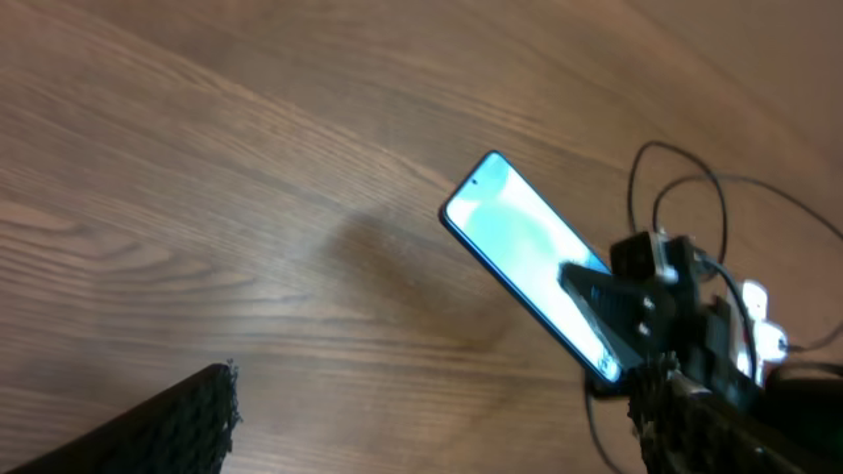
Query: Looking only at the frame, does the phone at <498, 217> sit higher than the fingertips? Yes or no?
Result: Yes
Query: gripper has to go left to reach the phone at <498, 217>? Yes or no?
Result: No
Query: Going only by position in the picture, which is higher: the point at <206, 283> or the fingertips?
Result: The point at <206, 283>
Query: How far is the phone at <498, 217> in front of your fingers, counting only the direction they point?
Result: 7.1in
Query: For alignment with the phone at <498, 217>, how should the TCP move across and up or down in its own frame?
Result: 1.9in right, 1.4in down
